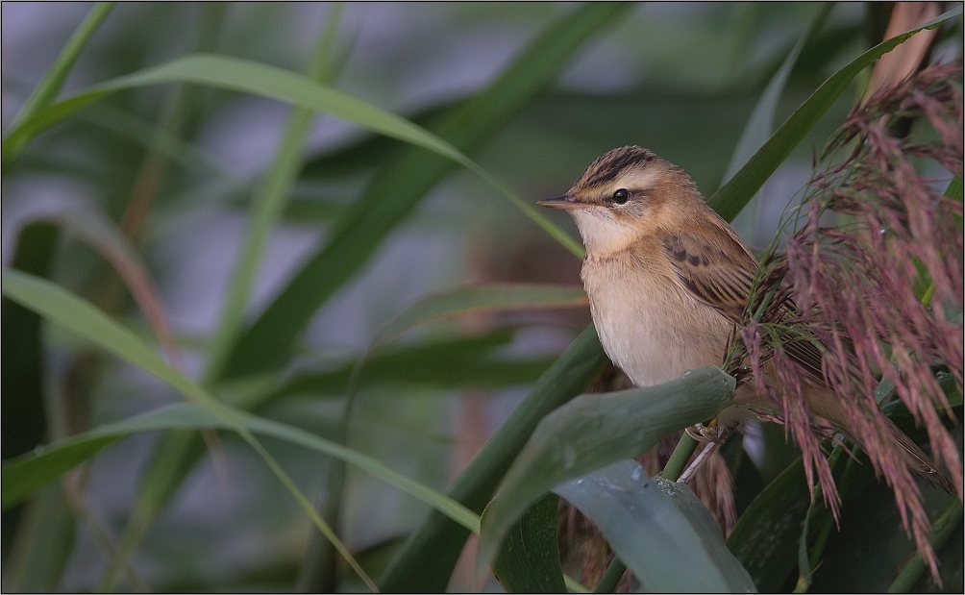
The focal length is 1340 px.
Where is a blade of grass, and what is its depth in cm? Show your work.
Pixel: (488, 471)
Endpoints: (398, 590), (594, 332)
Span in pixels = √((594 − 398)² + (590 − 332)²) = 324 px
Real span ≈ 7.4 cm
Depth = focal length × real span / span in pixels = 1340 × 7.4 / 324 = 30.6 cm
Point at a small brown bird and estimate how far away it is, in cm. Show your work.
Pixel: (675, 280)
Endpoints: (576, 185), (947, 488)
Span in pixels = √((947 − 576)² + (488 − 185)²) = 479 px
Real span ≈ 13.0 cm
Depth = focal length × real span / span in pixels = 1340 × 13.0 / 479 = 36.4 cm
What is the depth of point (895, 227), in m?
0.251
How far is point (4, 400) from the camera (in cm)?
37.6
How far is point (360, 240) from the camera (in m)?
0.381
